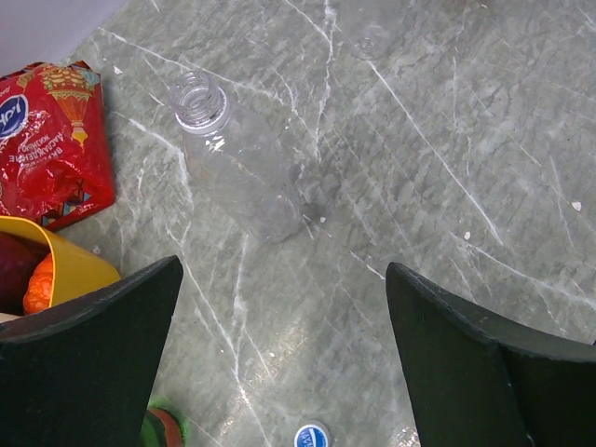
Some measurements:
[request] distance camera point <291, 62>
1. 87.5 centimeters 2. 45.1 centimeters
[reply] 2. 45.1 centimeters
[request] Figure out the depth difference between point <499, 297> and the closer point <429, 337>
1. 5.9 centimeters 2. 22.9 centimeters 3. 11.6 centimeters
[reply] 2. 22.9 centimeters
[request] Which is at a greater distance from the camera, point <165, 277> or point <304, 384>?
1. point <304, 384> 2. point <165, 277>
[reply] 1. point <304, 384>
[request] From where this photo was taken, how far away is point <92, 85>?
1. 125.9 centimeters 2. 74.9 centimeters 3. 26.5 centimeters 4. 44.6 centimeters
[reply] 4. 44.6 centimeters
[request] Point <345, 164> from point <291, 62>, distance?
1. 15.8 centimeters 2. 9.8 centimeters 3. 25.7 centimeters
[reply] 1. 15.8 centimeters
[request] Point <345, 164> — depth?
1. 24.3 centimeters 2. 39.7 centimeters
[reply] 2. 39.7 centimeters
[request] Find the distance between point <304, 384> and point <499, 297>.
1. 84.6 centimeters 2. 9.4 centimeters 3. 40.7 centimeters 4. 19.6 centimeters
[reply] 4. 19.6 centimeters
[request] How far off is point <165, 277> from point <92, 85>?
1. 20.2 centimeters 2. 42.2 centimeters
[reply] 2. 42.2 centimeters
